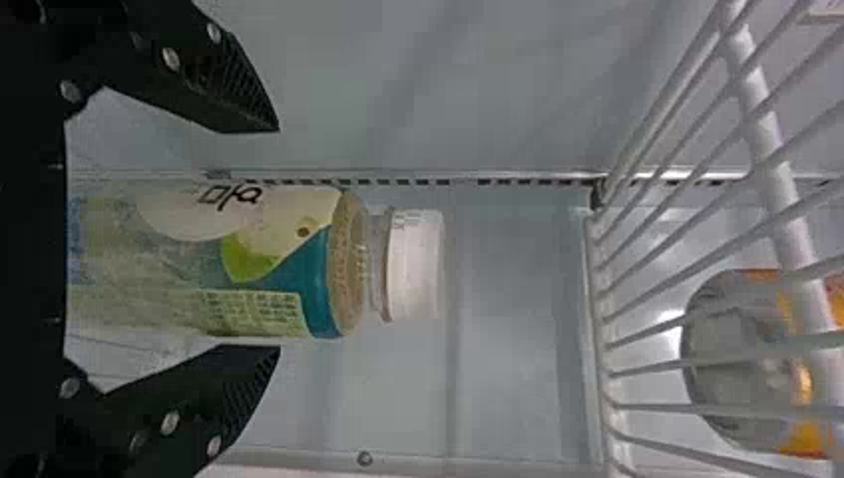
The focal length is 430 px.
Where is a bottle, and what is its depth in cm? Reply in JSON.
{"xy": [243, 259], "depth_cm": 13.0}
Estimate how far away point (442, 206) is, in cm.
32.1
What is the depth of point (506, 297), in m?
0.309
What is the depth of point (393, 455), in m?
0.281
